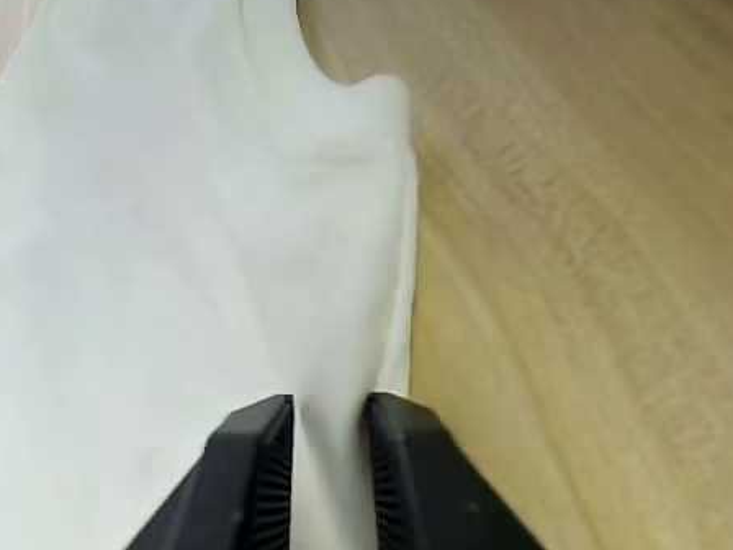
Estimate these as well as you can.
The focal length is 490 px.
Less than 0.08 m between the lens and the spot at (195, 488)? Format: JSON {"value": true}
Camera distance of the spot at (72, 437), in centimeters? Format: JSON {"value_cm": 14.7}
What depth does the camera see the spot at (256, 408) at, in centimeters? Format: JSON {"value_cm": 8.6}
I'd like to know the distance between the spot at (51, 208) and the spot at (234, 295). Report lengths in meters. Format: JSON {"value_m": 0.116}
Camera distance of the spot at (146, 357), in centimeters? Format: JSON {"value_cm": 14.5}
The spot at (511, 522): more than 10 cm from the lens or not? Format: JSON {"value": false}
